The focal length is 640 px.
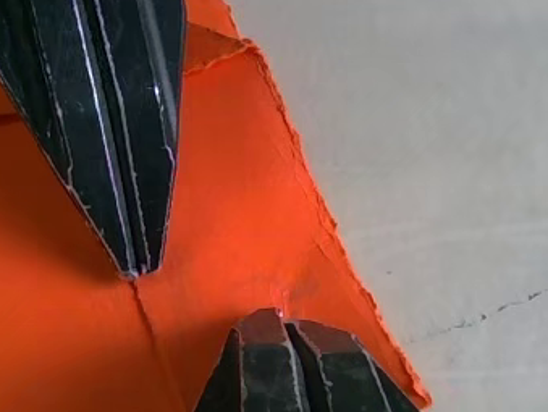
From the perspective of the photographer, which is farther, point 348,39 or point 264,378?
point 348,39

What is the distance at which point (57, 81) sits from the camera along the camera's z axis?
0.096 meters

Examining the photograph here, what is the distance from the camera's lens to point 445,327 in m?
0.116

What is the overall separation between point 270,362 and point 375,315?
4.1 centimetres

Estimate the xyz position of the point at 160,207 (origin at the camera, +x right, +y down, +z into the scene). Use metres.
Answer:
(-0.018, 0.000, 0.103)

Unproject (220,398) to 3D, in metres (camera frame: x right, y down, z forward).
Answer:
(-0.006, 0.023, 0.073)

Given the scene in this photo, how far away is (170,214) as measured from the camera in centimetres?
11.5

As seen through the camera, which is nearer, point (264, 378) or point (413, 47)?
point (264, 378)

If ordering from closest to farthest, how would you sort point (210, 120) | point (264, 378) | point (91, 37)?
point (264, 378) < point (91, 37) < point (210, 120)

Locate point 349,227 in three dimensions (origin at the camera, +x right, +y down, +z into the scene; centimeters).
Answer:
(1.4, 0.4, 12.1)

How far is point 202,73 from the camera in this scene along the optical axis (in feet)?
0.425

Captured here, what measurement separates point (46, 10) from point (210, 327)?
5.5cm

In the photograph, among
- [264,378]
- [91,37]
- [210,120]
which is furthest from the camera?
[210,120]

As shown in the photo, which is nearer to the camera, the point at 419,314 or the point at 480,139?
the point at 419,314

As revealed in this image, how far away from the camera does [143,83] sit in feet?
0.330

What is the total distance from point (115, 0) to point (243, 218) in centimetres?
4.3

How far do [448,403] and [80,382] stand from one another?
0.063 meters

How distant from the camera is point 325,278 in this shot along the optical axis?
0.114 meters

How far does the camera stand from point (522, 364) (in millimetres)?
115

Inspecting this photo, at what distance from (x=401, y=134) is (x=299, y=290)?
42mm

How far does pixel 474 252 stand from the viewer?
12.4 cm

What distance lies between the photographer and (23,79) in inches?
3.79
